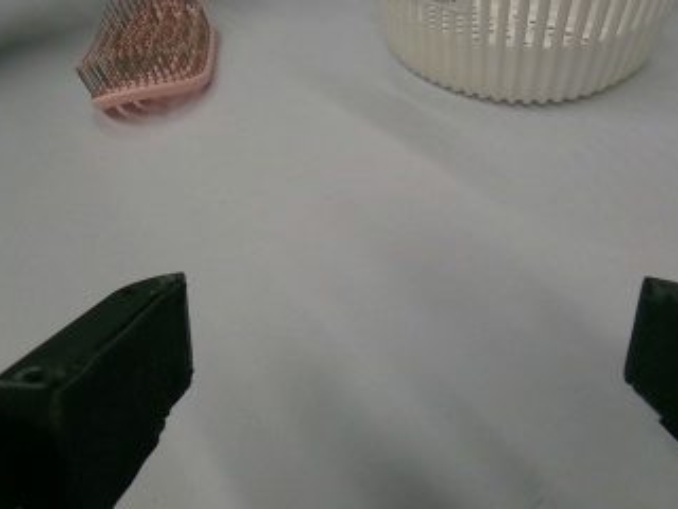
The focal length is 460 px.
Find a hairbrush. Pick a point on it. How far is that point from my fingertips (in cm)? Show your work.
Where the fingertips would meet: at (398, 281), depth ~ 11.2 cm
Hairbrush: at (153, 51), depth ~ 28.4 cm
Forward = object depth - fingertip depth = 28.4 - 11.2 = 17.2 cm
Right of the fingertips ~ -13.8 cm
Down from the fingertips ~ -13.2 cm
Straight-line distance = sqrt(forward**2 + right**2 + down**2) = sqrt(17.2**2 + (-13.8)**2 + (-13.2)**2) = 25.7 cm
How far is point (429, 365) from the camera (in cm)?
14.8
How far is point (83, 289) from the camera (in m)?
0.19
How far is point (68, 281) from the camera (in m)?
0.20
